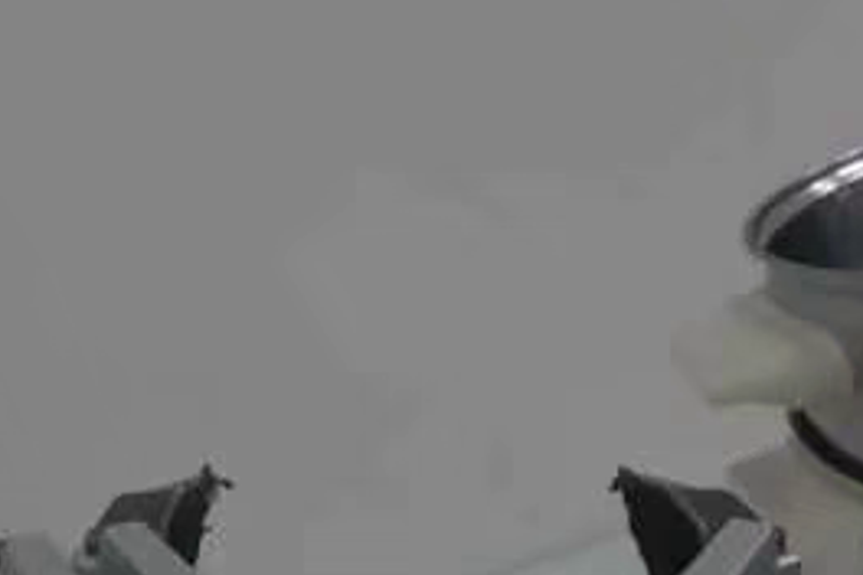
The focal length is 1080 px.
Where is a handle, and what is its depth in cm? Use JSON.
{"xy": [760, 357], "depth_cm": 34.2}
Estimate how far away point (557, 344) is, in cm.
65.4
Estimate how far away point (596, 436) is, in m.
0.666
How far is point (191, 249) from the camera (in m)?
0.635
